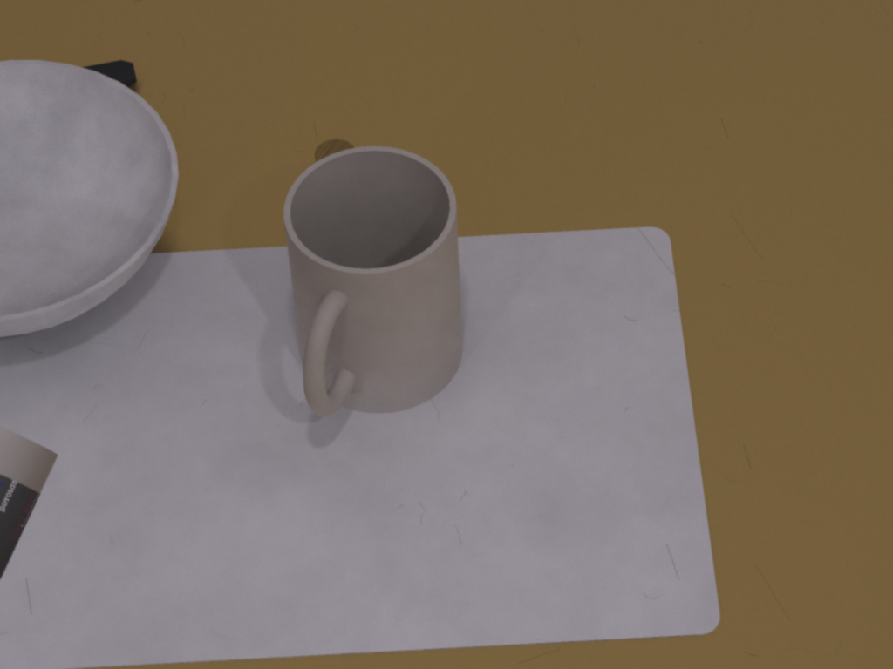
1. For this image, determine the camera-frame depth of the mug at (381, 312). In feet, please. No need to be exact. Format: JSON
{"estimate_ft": 4}
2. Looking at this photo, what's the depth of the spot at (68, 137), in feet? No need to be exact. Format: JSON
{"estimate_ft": 4}
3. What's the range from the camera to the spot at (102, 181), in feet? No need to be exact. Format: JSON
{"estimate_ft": 4}
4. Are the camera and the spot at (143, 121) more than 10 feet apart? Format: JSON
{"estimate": false}
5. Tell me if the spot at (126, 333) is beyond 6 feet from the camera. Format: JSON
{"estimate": false}
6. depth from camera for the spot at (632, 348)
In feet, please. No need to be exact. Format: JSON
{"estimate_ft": 4}
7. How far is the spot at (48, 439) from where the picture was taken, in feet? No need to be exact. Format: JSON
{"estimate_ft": 4}
